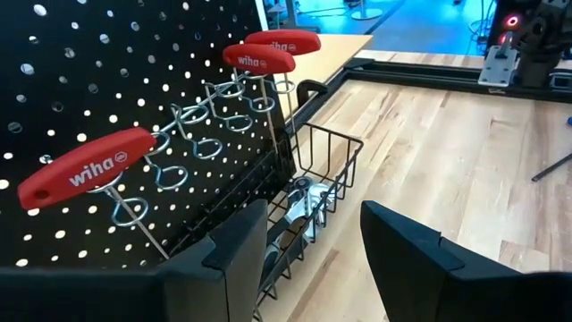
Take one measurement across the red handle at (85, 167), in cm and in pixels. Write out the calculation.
Real size ≈ 2.4 cm
Endpoints: (76, 149), (95, 185)
Size in the image = sqrt((95 - 76)^2 + (185 - 149)^2) = 41 px
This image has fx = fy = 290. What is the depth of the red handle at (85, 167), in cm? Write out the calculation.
Depth = focal length * real size / size in the image = 290 * 2.4 / 41 = 17.0 cm
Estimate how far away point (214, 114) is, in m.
0.296
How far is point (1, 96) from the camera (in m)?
0.169
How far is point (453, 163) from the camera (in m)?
0.451
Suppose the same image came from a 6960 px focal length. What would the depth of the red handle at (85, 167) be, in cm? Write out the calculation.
Depth = focal length * real size / size in the image = 6960 * 2.4 / 41 = 407.4 cm
